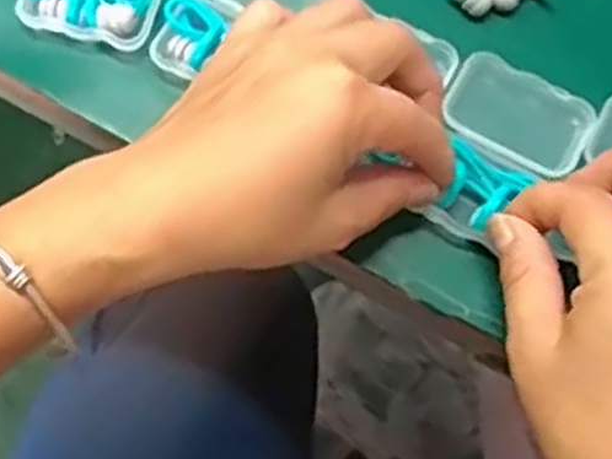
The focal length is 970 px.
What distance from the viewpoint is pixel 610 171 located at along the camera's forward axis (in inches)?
13.71

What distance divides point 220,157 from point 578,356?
0.407ft

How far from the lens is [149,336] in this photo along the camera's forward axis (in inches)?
21.69

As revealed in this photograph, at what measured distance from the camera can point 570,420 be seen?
0.301 metres

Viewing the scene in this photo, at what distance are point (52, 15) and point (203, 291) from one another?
224mm

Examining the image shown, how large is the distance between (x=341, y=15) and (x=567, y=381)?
142mm

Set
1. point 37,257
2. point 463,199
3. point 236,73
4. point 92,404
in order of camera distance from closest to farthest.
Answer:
point 37,257, point 236,73, point 463,199, point 92,404

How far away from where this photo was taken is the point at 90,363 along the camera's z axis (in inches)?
22.03

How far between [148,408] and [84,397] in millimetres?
41

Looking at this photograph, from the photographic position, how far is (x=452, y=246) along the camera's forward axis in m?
0.378

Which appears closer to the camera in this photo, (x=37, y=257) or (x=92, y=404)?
(x=37, y=257)

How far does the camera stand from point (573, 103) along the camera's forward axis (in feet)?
1.291

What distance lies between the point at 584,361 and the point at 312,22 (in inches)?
5.58

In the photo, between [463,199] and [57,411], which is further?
[57,411]

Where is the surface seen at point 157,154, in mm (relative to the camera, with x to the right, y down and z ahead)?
(-48, -24, 310)

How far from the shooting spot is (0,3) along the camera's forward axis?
0.390m

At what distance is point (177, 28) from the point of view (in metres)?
0.384

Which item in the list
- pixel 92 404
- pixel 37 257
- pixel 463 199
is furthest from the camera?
pixel 92 404

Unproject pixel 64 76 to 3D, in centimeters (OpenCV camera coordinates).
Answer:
(-9.8, -6.2, 38.5)

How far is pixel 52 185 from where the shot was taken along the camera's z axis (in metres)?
0.308

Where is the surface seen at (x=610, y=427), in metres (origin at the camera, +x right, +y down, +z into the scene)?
(0.088, 0.057, 0.295)

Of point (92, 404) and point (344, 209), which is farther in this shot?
point (92, 404)

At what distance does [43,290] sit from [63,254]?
1.2 cm
